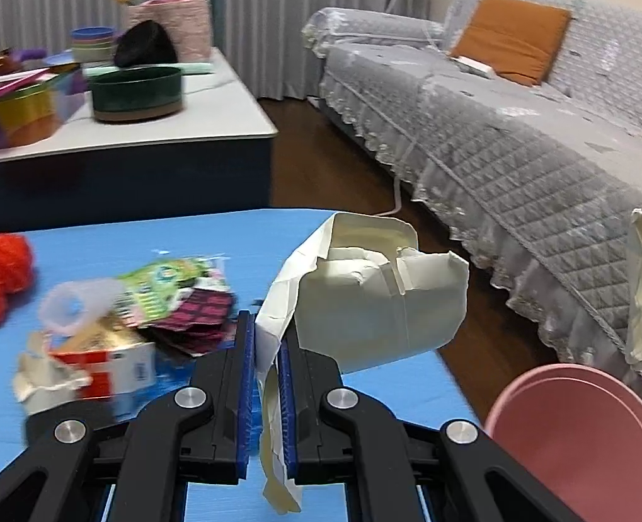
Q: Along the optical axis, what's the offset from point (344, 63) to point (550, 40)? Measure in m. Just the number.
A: -0.339
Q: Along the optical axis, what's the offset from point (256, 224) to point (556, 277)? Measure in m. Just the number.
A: 0.181
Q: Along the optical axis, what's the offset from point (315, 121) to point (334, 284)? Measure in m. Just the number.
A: -1.747
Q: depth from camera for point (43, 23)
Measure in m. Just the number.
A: 1.439
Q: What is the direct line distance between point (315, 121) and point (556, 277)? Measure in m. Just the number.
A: 1.544
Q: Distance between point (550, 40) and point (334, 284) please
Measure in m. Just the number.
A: 1.516
